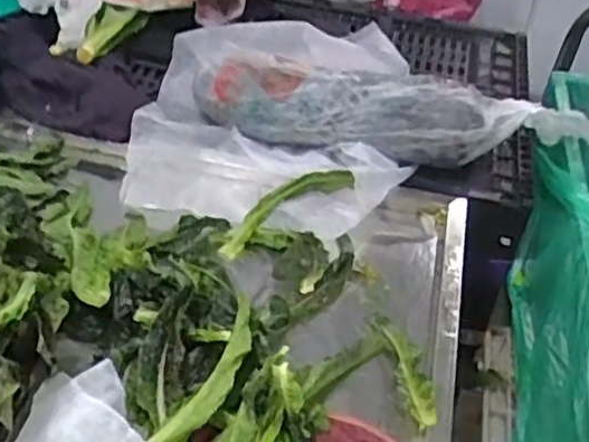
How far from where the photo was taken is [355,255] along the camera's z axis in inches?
28.91

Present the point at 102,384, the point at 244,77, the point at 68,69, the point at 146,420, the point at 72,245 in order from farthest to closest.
the point at 68,69
the point at 244,77
the point at 72,245
the point at 146,420
the point at 102,384

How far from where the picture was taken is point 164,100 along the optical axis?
93.4 cm

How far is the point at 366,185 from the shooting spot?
0.777m

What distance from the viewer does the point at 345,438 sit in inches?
22.57

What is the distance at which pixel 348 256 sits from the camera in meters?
0.731

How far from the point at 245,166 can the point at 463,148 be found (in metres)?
0.230

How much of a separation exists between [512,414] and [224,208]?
0.388 metres

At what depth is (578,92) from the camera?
89.8cm

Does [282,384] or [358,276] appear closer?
[282,384]

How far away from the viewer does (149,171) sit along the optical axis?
2.624ft

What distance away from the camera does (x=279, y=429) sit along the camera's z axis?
54.8cm

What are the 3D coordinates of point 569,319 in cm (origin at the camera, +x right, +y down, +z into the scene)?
(25.3, 9.0, 69.3)

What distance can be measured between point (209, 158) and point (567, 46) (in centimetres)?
65.4

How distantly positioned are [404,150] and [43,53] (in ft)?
1.439

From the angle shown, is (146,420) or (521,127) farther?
(521,127)

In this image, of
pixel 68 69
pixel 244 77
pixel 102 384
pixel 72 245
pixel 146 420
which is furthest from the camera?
pixel 68 69

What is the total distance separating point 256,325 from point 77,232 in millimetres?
196

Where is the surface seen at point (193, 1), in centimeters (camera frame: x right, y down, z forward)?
(-13.1, -28.6, 101.1)

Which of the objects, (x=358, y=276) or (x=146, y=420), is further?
(x=358, y=276)

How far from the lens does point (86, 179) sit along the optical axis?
823 millimetres

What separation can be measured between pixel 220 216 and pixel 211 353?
0.184m

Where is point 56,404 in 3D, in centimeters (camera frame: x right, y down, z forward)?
(-13.3, 10.3, 42.9)
